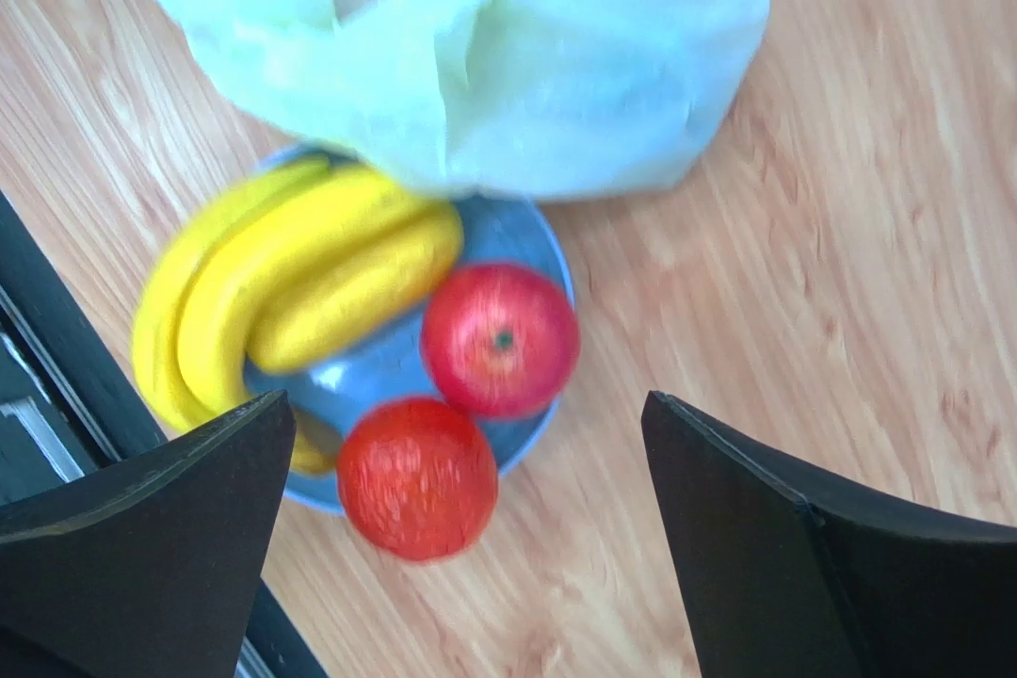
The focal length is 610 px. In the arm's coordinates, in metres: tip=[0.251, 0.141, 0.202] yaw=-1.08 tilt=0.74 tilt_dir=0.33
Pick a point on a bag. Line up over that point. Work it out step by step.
Bag: at (484, 78)
Where the gripper would land: (431, 328)
Gap right in the picture ≈ 0.021 m
Gap up in the picture ≈ 0.103 m
Picture right, in the arm's axes = (cos(yaw), sin(yaw)) = (cos(-1.08), sin(-1.08)) = (0.471, -0.882)
Picture up, in the arm's axes = (-sin(yaw), cos(yaw)) = (0.882, 0.471)
Move = gap right × picture right + gap up × picture up = 0.021 × (0.471, -0.882) + 0.103 × (0.882, 0.471) = (0.101, 0.030) m
New position = tip + move = (0.251, 0.141) + (0.101, 0.030) = (0.352, 0.171) m
Length of the move = √(0.101² + 0.030²) = 0.105 m
Lined up to begin with (within 0.02 m)? 0.105 ≥ 0.02, so no
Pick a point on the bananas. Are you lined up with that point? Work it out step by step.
Bananas: at (286, 289)
Where the gripper would land: (431, 328)
Gap right in the picture ≈ -0.063 m
Gap up in the picture ≈ 0.021 m
Picture right, in the arm's axes = (cos(yaw), sin(yaw)) = (cos(-1.08), sin(-1.08)) = (0.471, -0.882)
Picture up, in the arm's axes = (-sin(yaw), cos(yaw)) = (0.882, 0.471)
Move = gap right × picture right + gap up × picture up = -0.063 × (0.471, -0.882) + 0.021 × (0.882, 0.471) = (-0.011, 0.065) m
New position = tip + move = (0.251, 0.141) + (-0.011, 0.065) = (0.240, 0.206) m
Length of the move = √((-0.011)² + 0.065²) = 0.066 m
Lined up (within 0.02 m)? 0.066 ≥ 0.02, so no
